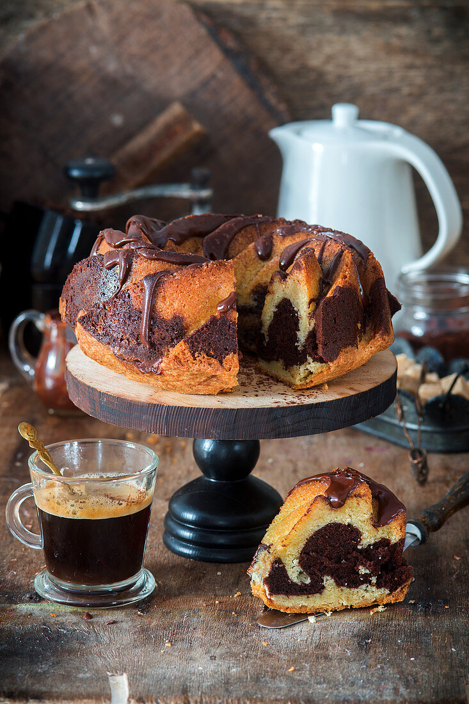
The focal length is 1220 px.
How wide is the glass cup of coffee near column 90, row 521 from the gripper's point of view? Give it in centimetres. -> About 8.9 cm.
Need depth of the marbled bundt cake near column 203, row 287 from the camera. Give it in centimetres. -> About 76.9 cm.
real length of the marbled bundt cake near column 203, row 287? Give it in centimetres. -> About 21.9 cm.
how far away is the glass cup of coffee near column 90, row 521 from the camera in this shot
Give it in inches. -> About 30.1 in.
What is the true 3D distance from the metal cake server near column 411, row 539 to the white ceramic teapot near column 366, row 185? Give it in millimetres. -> About 380 mm.
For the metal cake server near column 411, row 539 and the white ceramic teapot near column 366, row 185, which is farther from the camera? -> The white ceramic teapot.
